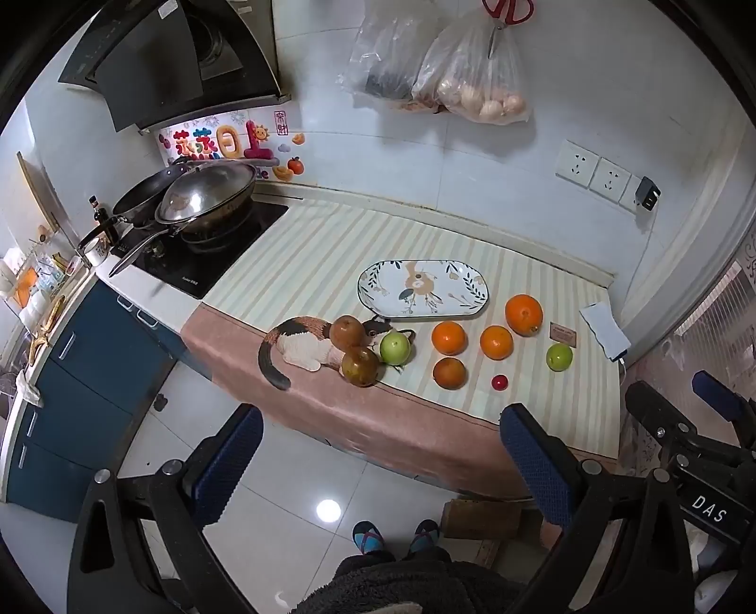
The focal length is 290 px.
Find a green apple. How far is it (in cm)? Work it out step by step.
Position in the image: (395, 346)
Edges: (395, 331), (395, 365)
Span in the image = 365 - 331 = 34 px
True span ~ 6.0 cm
Distance from the camera = focal length * true span / span in the image = 290 * 6.0 / 34 = 51.2 cm
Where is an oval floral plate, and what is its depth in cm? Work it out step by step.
Position in the image: (395, 288)
Edges: (357, 289), (487, 289)
Span in the image = 487 - 357 = 130 px
True span ~ 28.1 cm
Distance from the camera = focal length * true span / span in the image = 290 * 28.1 / 130 = 62.7 cm
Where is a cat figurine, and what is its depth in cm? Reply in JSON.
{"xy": [303, 342], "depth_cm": 55.0}
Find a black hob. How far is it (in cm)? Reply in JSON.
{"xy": [169, 260], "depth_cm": 70.1}
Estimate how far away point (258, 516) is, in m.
0.95
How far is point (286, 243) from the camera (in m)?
0.72
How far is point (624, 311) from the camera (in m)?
0.57
